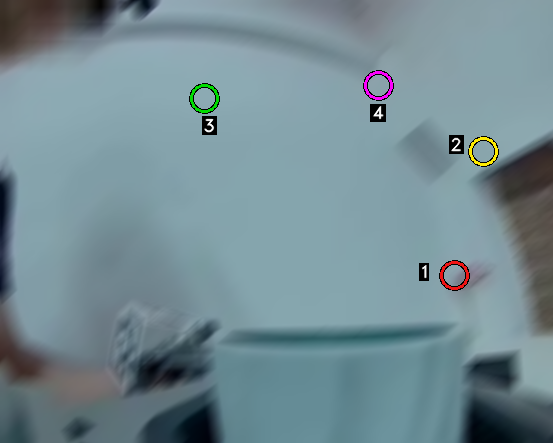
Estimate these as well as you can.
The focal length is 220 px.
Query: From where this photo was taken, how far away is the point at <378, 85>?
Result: 879 millimeters
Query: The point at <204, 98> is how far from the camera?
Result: 653 millimeters
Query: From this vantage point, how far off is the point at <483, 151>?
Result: 557 millimeters
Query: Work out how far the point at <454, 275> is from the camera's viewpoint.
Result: 551 millimeters
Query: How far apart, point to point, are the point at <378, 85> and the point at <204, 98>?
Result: 748 millimeters
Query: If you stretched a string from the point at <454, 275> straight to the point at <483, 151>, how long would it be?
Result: 486 millimeters
